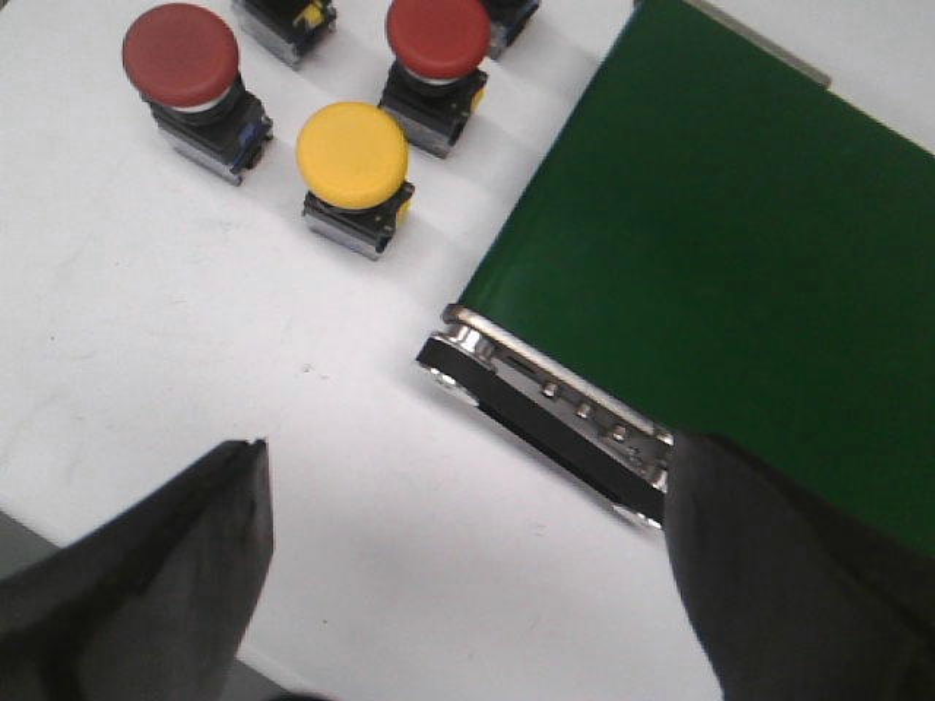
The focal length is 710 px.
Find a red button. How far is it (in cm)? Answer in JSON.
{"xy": [180, 47], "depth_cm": 24.4}
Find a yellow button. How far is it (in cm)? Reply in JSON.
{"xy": [352, 149], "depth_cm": 24.4}
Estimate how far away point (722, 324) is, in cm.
25.6
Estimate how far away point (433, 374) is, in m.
0.241
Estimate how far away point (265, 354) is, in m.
0.301
